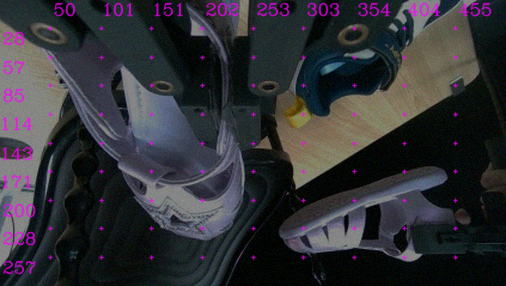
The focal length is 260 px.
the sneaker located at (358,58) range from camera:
23.8 centimeters.
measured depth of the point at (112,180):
24.0 centimeters.
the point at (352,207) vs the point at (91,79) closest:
The point at (91,79).
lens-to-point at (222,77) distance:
8.5 centimeters.
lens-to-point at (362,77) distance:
28.1 centimeters.
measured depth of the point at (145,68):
6.4 centimeters.
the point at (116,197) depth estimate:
25.4 centimeters.
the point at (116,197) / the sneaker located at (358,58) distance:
26.6 centimeters.
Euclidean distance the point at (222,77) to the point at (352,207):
20.5 centimeters.
